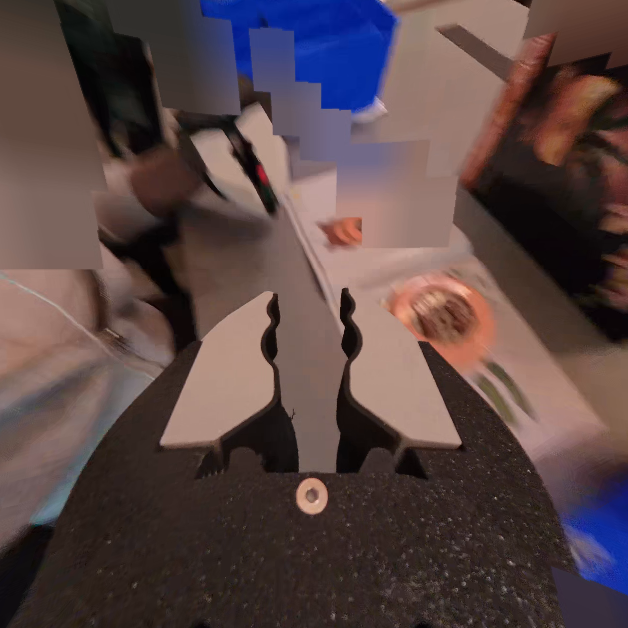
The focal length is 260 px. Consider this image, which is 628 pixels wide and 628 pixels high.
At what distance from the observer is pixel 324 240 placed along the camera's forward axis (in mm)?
325

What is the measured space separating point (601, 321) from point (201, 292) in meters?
0.41

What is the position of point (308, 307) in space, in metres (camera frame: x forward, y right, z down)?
(0.289, -0.006, -0.007)

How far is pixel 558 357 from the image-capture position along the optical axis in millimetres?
251

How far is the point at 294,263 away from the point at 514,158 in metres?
0.26

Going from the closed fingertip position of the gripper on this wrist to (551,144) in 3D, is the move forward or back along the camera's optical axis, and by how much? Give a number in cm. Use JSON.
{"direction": "forward", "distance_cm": 9.4}

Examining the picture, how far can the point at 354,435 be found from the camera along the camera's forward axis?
7.3cm

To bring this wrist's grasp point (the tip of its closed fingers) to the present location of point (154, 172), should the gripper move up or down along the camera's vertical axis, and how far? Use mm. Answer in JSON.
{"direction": "up", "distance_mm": 165}

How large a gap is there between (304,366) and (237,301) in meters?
0.11

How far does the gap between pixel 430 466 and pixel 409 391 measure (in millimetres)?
21

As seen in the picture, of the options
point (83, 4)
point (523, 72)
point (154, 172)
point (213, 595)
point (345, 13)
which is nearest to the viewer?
point (213, 595)

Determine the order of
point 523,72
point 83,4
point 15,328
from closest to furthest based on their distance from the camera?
1. point 15,328
2. point 523,72
3. point 83,4

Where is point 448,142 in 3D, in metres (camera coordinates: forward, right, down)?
(0.387, 0.197, -0.252)

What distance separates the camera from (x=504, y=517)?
1.97 inches

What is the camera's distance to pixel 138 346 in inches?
12.07

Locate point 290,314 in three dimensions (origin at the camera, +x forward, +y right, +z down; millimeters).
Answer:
(287, -26, 1)

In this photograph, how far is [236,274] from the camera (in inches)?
12.36

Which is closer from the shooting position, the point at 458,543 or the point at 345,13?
the point at 458,543

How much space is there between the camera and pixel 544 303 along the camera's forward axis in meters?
0.27

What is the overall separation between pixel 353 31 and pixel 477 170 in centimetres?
33.6

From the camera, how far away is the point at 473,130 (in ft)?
1.29

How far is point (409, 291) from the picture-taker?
0.686 ft

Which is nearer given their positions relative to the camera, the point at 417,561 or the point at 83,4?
the point at 417,561

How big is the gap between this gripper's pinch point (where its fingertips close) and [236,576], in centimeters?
11.5

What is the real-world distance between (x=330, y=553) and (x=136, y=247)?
48.2 cm

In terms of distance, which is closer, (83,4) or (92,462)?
(92,462)

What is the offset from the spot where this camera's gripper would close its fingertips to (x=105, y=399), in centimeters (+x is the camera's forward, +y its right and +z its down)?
(10.7, -19.7, 9.2)
